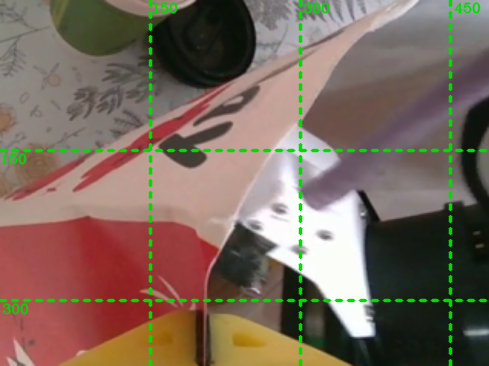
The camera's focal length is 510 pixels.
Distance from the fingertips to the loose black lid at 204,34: 34.9 cm.
